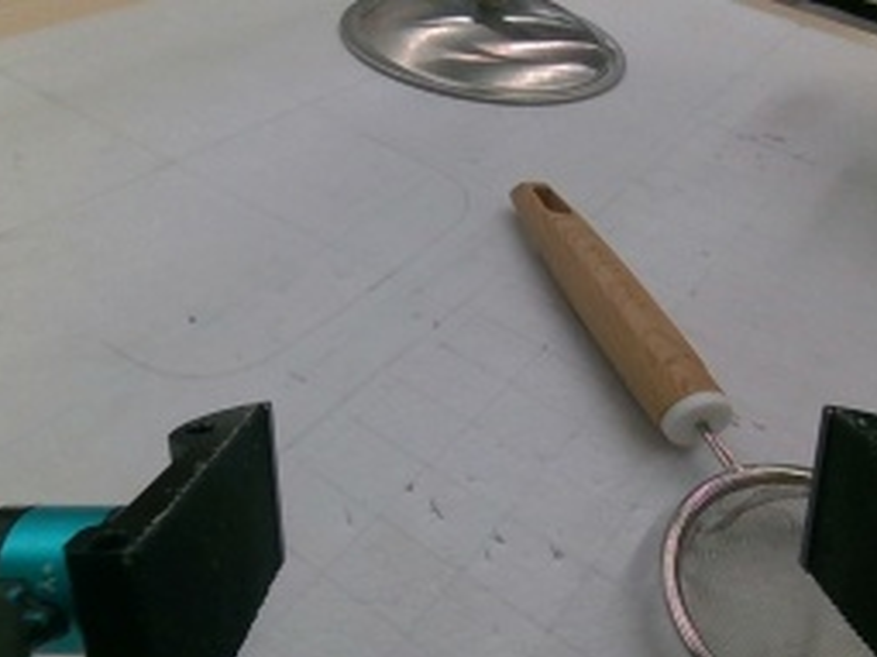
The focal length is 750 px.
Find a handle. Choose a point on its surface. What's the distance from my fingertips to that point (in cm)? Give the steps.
Where the fingertips would meet: pixel (535, 462), depth: about 11.4 cm
Handle: pixel (665, 376), depth: about 19.7 cm
Forward = object depth - fingertip depth = 19.7 - 11.4 = 8.3 cm
Right of the fingertips: about 4.2 cm
Down from the fingertips: about -1.7 cm
Distance = sqrt(forward^2 + right^2 + down^2) = sqrt(8.3^2 + 4.2^2 + (-1.7)^2) = 9.5 cm
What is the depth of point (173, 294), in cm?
22.3
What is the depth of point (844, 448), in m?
0.09
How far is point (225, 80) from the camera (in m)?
0.32
